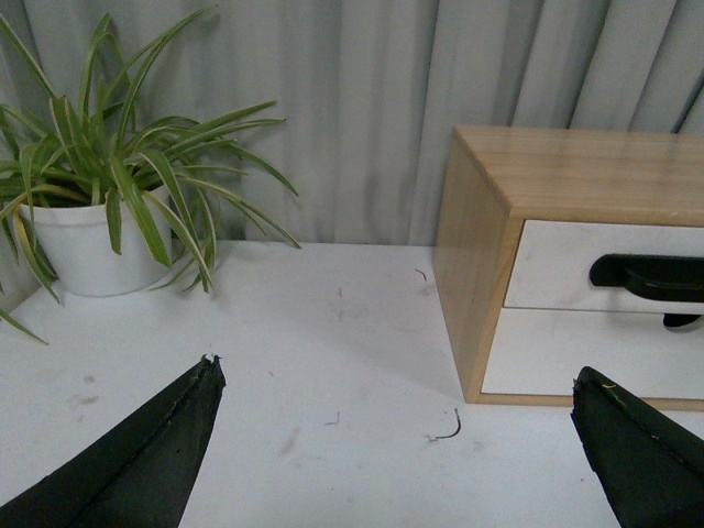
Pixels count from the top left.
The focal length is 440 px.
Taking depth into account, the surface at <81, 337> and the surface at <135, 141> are 25.4 centimetres apart.
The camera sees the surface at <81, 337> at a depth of 49.9 centimetres.
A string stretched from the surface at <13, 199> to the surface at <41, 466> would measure 29.4 centimetres.
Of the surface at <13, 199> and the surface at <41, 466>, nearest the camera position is the surface at <41, 466>.
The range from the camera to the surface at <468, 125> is 56.2 centimetres.
